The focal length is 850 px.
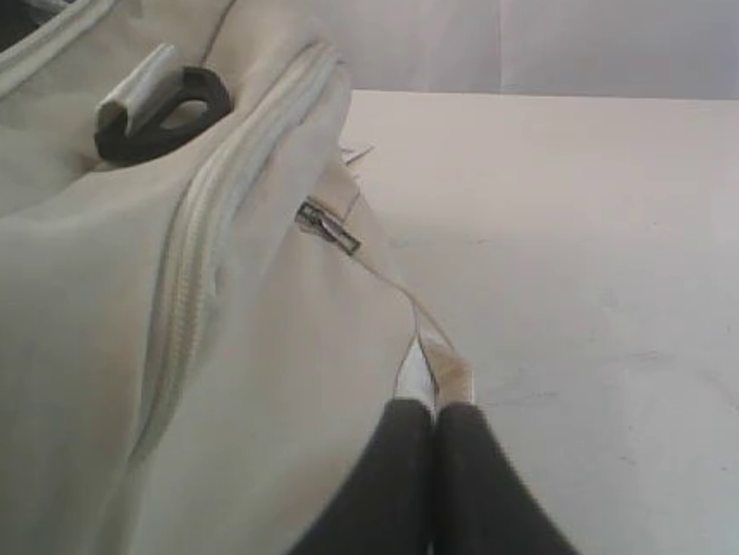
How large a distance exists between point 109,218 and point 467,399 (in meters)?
0.205

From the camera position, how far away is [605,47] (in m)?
0.768

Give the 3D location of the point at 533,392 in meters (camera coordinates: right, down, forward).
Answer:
(0.077, 0.054, 0.399)

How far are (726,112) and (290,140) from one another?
0.532m

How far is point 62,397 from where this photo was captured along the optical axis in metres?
0.172

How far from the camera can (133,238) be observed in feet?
0.624

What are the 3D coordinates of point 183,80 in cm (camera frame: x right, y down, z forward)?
(-5.7, -6.1, 26.6)

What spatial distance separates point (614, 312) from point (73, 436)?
332 millimetres

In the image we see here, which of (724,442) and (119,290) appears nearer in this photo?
(119,290)

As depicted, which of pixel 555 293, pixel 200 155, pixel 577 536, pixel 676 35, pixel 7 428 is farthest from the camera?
pixel 676 35

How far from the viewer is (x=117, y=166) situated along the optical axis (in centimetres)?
24.0

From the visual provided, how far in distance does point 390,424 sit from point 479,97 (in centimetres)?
62.9

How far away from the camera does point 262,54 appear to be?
27.9 cm

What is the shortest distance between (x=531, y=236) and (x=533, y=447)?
17.8 cm

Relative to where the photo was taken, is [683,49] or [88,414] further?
[683,49]

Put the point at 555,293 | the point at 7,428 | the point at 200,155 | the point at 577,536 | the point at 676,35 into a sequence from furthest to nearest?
the point at 676,35 → the point at 555,293 → the point at 577,536 → the point at 200,155 → the point at 7,428

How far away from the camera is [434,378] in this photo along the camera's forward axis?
1.200ft

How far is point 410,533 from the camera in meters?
0.084

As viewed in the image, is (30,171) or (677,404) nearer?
(30,171)

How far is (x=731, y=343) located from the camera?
0.422 meters

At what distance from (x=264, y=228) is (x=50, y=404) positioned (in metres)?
0.066

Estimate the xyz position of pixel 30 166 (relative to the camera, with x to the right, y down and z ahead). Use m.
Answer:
(-0.087, -0.029, 0.226)

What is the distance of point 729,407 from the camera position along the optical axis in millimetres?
383
